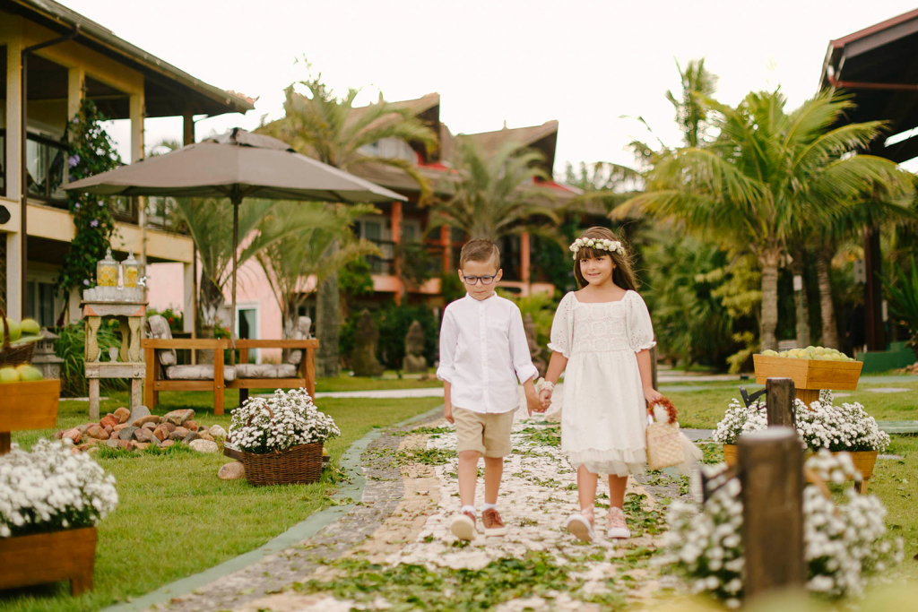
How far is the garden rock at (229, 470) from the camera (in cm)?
553.9
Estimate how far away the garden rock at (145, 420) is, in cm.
723.8
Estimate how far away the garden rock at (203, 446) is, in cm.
667.6
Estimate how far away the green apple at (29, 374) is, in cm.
329.5
